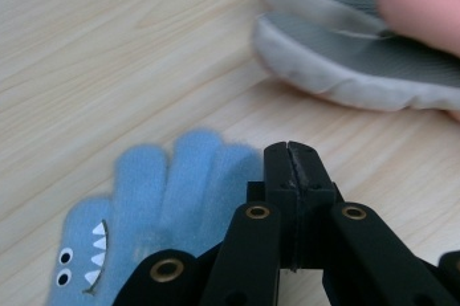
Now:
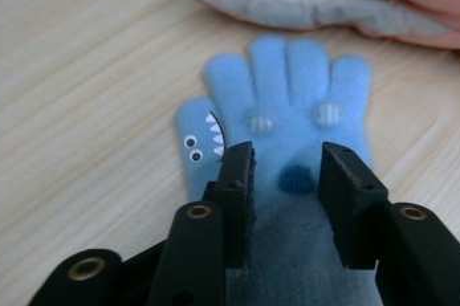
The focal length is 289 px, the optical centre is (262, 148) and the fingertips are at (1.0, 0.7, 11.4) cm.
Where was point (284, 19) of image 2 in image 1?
[375, 103]
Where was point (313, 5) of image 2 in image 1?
[414, 94]
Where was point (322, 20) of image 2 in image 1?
[416, 106]
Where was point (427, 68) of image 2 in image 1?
out of view
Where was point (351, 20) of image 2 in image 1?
[452, 109]
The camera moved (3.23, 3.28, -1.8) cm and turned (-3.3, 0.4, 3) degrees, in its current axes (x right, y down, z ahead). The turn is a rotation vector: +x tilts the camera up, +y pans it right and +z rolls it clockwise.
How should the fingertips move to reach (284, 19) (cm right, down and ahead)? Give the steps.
Same point in image 1: (375, 103)
Lens distortion: small
Corrected for the turn = (375, 103) rotated by (3.3, -0.4, -3) degrees = (371, 80)
Parallax in x = 371 - 284 = 87 px
Pixels from centre = 371 - 262 = 109 px
Depth = (focal length · move right - pixels from centre · move ahead) / parallax = (289 · 3.23 - 109 · (-1.8)) / 87 = (933.47 - (-196.2)) / 87 = 1129.67 / 87 = 13.0 cm
Right of the camera = (x - centre x) · depth / focal length = (284 - 262) · 13.0 / 289 = 1.0 cm
Down from the camera = (y - centre y) · depth / focal length = (19 - 148) · 13.0 / 289 = -5.8 cm
From the fingertips = (right, down, depth) - fingertips = (1.0, -5.8, 13.0) - (1.0, 0.7, 11.4) = (0.0, -6.5, 1.6) cm
Between the fingers? no
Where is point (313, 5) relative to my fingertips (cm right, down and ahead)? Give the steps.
Same point in image 1: (414, 94)
Lens distortion: small
Corrected for the turn = (414, 94) rotated by (3.3, -0.4, -3) degrees = (410, 69)
Parallax in x = 410 - 313 = 97 px
Pixels from centre = 410 - 262 = 148 px
Depth = (focal length · move right - pixels from centre · move ahead) / parallax = (289 · 3.23 - 148 · (-1.8)) / 97 = (933.47 - (-266.4)) / 97 = 1199.87 / 97 = 12.4 cm
Right of the camera = (x - centre x) · depth / focal length = (313 - 262) · 12.4 / 289 = 2.2 cm
Down from the camera = (y - centre y) · depth / focal length = (5 - 148) · 12.4 / 289 = -6.1 cm
From the fingertips = (right, down, depth) - fingertips = (2.2, -6.1, 12.4) - (1.0, 0.7, 11.4) = (1.2, -6.8, 1.0) cm
Between the fingers? no
